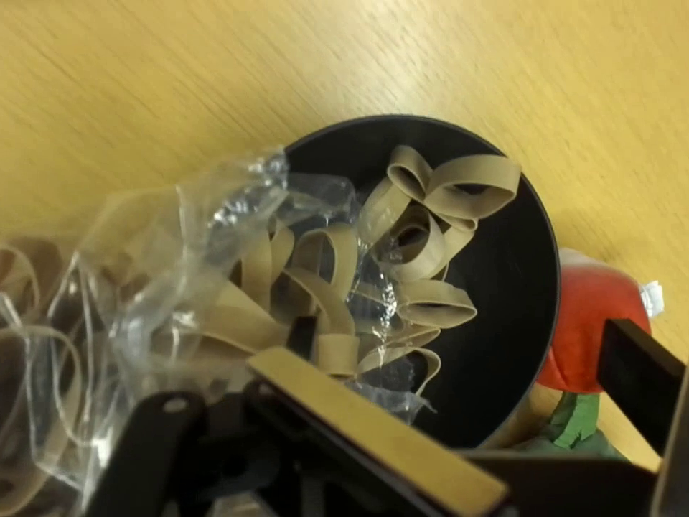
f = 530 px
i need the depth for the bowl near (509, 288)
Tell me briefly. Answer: The depth is 26.3cm.
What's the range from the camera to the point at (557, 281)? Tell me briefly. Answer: 23.4cm from the camera.
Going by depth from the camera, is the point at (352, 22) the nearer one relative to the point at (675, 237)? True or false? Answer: True.
